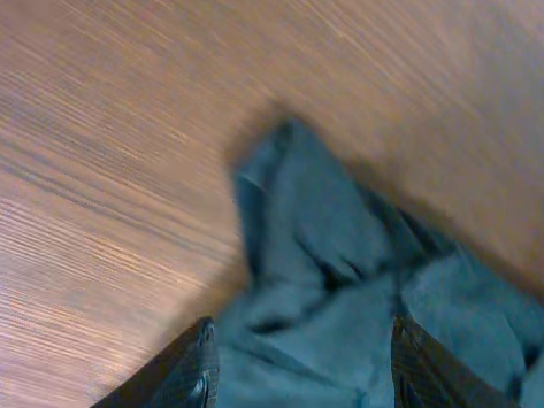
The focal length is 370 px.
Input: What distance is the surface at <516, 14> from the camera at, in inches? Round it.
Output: ~11 inches
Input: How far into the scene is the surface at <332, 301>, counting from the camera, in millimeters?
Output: ~227 millimeters
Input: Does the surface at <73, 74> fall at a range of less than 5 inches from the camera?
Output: no
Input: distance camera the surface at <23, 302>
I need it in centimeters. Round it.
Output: ~21 centimeters
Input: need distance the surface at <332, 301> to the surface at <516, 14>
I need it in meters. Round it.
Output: ~0.27 meters
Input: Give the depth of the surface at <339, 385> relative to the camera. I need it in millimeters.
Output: ~249 millimeters
